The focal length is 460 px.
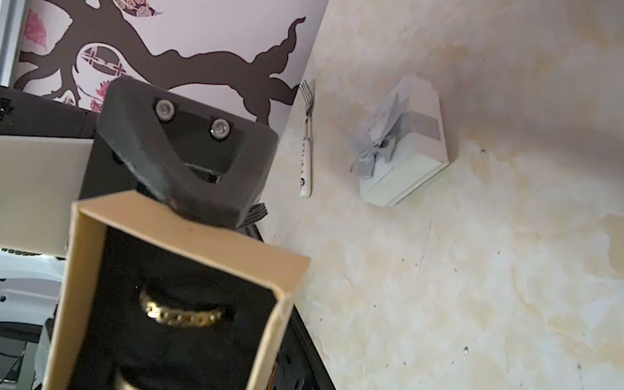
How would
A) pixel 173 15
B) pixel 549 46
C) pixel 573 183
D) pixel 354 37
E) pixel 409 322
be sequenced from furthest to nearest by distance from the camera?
pixel 173 15, pixel 354 37, pixel 409 322, pixel 549 46, pixel 573 183

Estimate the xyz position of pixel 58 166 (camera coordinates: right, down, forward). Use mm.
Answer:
(-101, -11, 171)

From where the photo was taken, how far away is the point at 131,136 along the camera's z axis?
136 millimetres

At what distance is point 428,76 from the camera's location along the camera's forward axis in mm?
421

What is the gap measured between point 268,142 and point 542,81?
0.223 metres

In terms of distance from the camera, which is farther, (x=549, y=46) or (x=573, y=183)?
(x=549, y=46)

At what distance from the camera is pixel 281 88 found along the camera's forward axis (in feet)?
2.602

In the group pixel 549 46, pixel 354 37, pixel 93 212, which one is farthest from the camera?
pixel 354 37

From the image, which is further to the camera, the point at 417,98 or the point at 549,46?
the point at 417,98

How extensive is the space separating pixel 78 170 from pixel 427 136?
0.852ft

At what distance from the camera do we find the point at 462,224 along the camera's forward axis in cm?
34.1

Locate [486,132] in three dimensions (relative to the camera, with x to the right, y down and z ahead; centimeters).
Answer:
(12.1, -4.2, 34.3)

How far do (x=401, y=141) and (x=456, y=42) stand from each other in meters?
0.103

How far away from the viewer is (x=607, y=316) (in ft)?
0.794

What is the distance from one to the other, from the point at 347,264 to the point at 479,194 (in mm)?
169

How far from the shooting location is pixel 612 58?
272 mm

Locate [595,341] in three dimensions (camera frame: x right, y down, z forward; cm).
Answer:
(13.5, 6.5, 24.4)

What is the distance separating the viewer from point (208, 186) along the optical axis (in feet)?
0.398

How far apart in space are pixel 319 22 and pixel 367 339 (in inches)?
21.22

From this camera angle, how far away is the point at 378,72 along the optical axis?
1.663 ft

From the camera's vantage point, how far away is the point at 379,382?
38.0 cm

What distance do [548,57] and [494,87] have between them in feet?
0.142

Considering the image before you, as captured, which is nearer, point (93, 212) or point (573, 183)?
point (93, 212)
